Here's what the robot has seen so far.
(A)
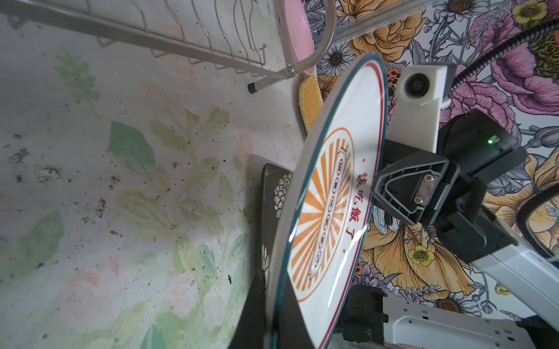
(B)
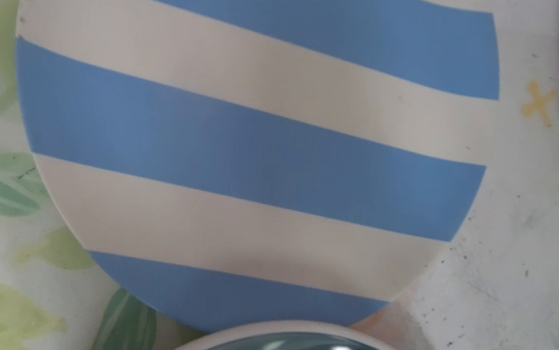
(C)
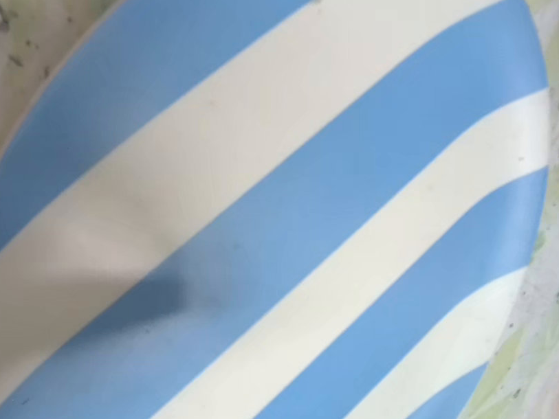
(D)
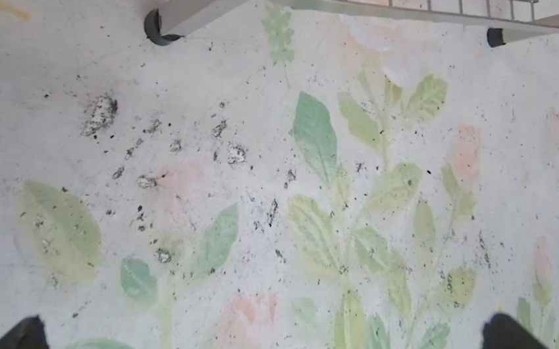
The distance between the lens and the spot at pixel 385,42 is 29 centimetres.
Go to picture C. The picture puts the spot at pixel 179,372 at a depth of 12 centimetres.
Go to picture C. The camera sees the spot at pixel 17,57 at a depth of 7 centimetres.
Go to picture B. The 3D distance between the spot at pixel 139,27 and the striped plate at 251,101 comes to 5 centimetres.
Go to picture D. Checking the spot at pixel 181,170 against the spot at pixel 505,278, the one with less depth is the spot at pixel 181,170.
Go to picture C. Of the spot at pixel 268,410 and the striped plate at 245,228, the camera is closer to the striped plate at 245,228.
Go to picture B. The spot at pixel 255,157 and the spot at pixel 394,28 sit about 8 centimetres from each other.
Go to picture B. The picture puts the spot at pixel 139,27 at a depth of 12 centimetres.
